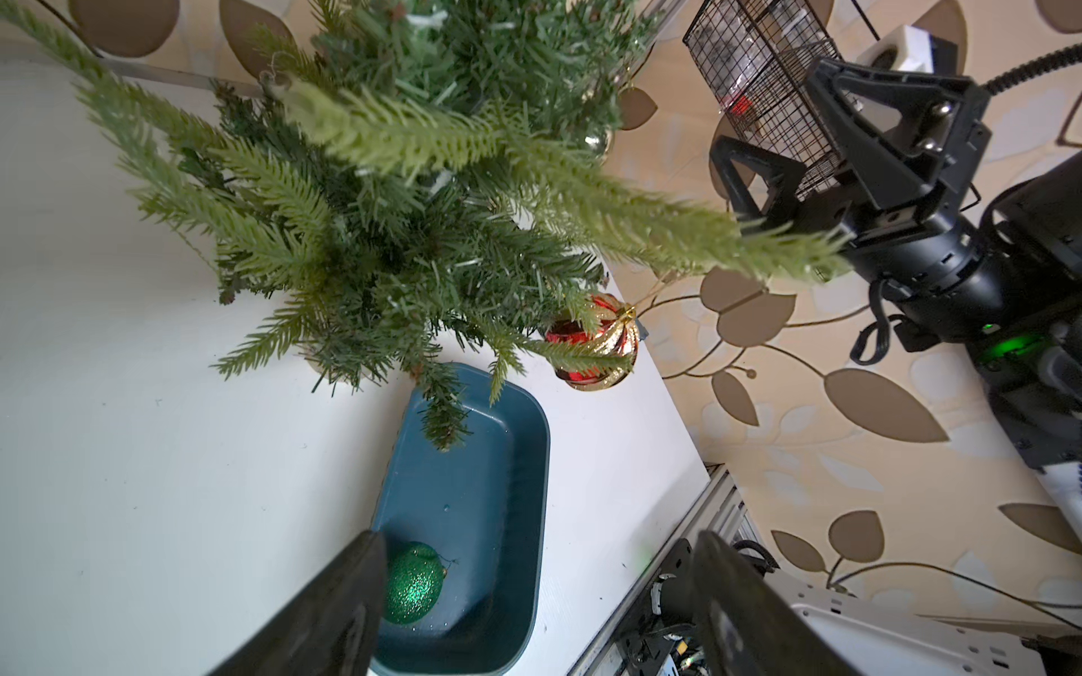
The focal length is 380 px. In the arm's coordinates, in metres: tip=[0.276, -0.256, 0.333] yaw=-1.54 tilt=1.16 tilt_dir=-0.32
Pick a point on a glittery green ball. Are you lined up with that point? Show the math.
Glittery green ball: pixel (415, 573)
Going straight down, the gripper lands at: (305, 582)
Offset right in the image: about 0.072 m
Offset up in the image: about 0.005 m
Image right, in the arm's axes = (cos(yaw), sin(yaw)) = (cos(-1.54), sin(-1.54)) = (0.031, -1.000)
Image up, in the arm's axes = (-sin(yaw), cos(yaw)) = (1.000, 0.031)
Move = offset right * image right + offset up * image up = 0.072 * (0.031, -1.000) + 0.005 * (1.000, 0.031) = (0.007, -0.072) m
New position = tip + move = (0.276, -0.256) + (0.007, -0.072) = (0.283, -0.328) m
Length of the move = sqrt(0.007^2 + (-0.072)^2) = 0.072 m
Lined up (within 0.02 m)? 0.072 >= 0.02, so no
